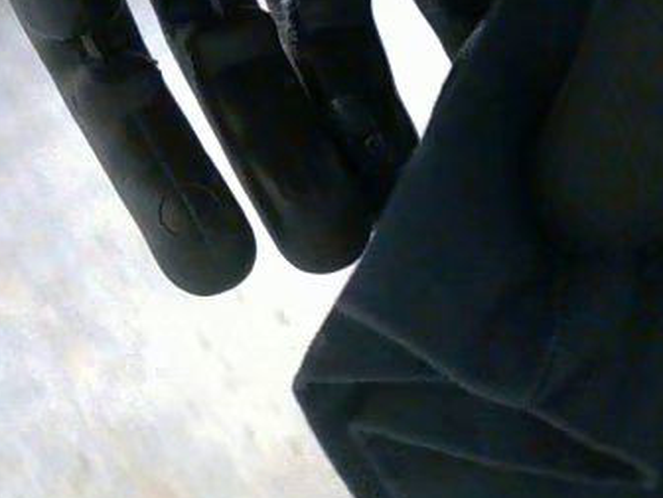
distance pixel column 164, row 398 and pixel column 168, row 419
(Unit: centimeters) 2.1 centimeters.
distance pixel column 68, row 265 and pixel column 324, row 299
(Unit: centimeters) 27.5 centimeters.
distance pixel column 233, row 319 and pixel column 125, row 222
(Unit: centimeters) 18.7 centimeters.
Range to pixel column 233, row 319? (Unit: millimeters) 682 millimeters.
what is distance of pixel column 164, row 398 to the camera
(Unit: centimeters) 65.3 centimeters.
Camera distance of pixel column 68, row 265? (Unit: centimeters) 78.1 centimeters.
